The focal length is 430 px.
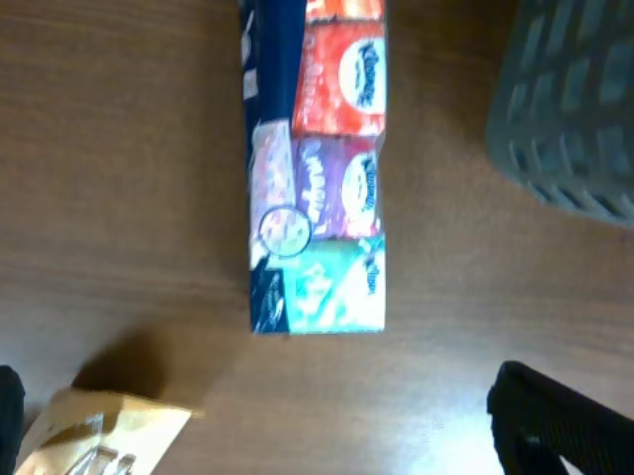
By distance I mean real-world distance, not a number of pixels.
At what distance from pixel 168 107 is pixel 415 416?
0.269 meters

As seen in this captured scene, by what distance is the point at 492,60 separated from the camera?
0.943 feet

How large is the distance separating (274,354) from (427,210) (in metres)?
0.141

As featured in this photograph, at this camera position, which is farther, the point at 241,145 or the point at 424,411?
the point at 424,411

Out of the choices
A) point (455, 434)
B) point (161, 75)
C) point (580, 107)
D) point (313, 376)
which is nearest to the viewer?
point (580, 107)

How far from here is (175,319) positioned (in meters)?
0.275

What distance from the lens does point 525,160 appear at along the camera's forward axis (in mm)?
245

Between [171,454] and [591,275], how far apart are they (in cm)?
31.9

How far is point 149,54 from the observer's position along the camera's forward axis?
252 millimetres

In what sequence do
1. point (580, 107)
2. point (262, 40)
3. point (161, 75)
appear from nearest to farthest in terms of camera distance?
point (580, 107)
point (262, 40)
point (161, 75)

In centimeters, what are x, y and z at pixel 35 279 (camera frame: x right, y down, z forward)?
(-18.1, 2.7, 25.7)

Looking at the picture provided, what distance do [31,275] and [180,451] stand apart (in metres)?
0.156

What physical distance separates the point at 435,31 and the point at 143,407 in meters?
0.284

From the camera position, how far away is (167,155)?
26.1cm

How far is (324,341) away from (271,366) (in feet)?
0.130

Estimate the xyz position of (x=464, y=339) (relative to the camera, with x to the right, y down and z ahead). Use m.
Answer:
(0.102, 0.071, 0.310)

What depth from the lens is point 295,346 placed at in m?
0.291

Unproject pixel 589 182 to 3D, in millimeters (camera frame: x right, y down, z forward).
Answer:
(119, -24, 199)

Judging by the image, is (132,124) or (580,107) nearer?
(580,107)

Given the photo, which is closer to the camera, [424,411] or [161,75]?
[161,75]

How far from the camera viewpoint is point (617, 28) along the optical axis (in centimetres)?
18.0

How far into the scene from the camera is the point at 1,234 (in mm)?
250

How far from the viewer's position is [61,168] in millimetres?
251
